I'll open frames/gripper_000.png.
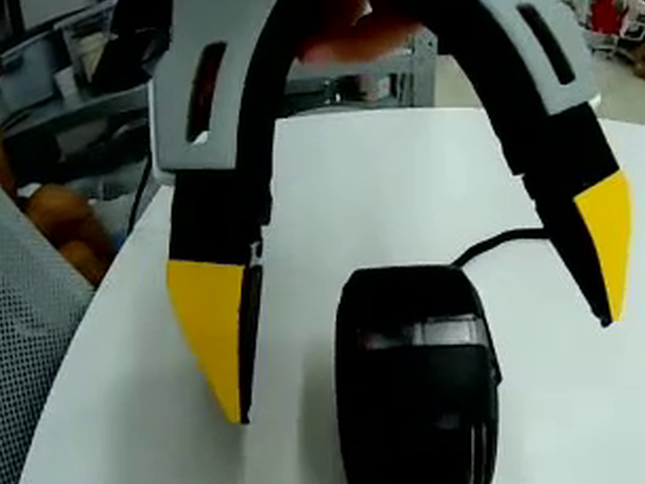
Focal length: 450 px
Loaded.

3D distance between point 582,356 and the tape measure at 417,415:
5.4 inches
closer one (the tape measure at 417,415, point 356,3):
the tape measure at 417,415
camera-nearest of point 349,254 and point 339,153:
point 349,254
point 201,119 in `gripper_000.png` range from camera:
4.3 inches
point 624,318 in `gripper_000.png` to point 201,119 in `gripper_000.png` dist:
9.1 inches
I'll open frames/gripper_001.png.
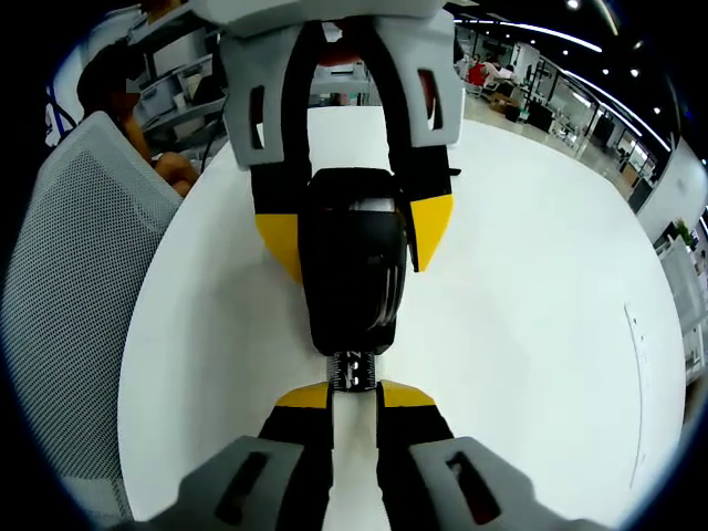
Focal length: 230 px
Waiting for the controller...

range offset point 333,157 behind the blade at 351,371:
5.4 inches
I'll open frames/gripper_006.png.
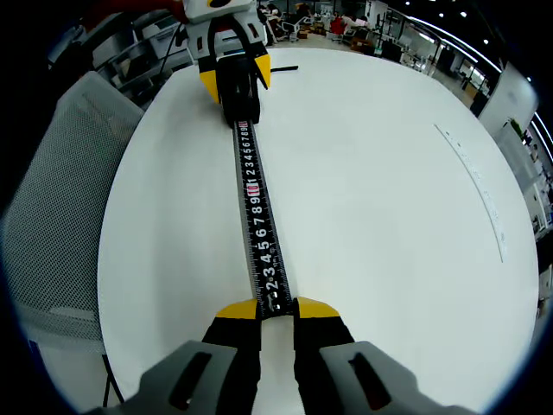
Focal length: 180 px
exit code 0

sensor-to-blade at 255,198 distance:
5.9 inches
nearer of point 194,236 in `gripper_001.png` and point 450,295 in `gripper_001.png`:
point 450,295 in `gripper_001.png`
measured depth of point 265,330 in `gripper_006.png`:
4.5 inches
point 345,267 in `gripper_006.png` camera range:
5.3 inches
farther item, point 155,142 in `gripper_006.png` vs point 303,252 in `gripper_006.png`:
point 155,142 in `gripper_006.png`
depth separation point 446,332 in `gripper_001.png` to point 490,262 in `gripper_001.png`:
1.3 inches
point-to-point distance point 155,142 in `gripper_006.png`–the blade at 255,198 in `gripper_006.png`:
7.8 inches
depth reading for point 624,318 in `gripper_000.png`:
8.1 inches
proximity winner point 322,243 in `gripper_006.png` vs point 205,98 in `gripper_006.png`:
point 322,243 in `gripper_006.png`
